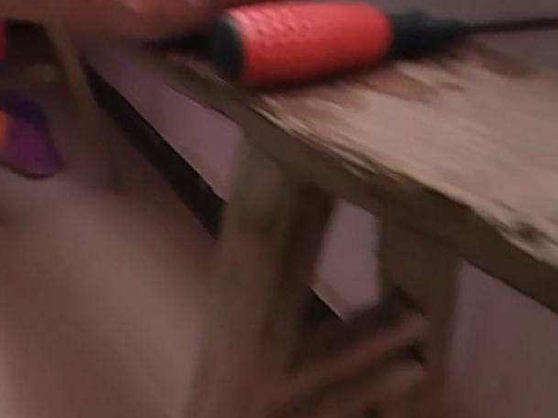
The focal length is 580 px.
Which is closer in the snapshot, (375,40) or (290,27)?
(290,27)

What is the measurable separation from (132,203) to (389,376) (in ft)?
2.53

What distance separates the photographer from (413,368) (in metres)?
0.39

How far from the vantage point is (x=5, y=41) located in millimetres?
1032

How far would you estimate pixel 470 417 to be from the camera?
50.5 cm

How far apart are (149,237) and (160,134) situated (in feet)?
0.63

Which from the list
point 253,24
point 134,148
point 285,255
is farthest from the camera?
point 134,148

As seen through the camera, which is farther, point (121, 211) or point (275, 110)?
point (121, 211)

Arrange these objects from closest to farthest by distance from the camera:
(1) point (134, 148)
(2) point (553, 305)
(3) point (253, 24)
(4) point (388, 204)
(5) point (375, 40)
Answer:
1. (2) point (553, 305)
2. (4) point (388, 204)
3. (3) point (253, 24)
4. (5) point (375, 40)
5. (1) point (134, 148)

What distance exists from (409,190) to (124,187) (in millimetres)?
963

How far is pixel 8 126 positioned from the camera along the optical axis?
110.1 cm

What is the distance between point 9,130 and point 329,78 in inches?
40.59

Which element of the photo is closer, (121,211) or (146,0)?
(146,0)

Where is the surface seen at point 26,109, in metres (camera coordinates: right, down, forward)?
(-0.478, -0.189, 1.084)

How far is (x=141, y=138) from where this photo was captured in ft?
3.45

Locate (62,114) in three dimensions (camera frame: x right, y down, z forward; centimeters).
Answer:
(-39.8, -17.4, 105.6)

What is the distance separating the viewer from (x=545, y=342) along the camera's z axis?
42.8cm

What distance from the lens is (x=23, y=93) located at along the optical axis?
1.07m

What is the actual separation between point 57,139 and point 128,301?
1.125ft

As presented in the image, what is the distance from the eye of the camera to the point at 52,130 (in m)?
1.08

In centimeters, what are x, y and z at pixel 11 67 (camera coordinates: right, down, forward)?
(-49.1, -26.0, 105.1)

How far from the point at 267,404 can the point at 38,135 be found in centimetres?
93.3

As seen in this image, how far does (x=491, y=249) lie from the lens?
15.6 centimetres
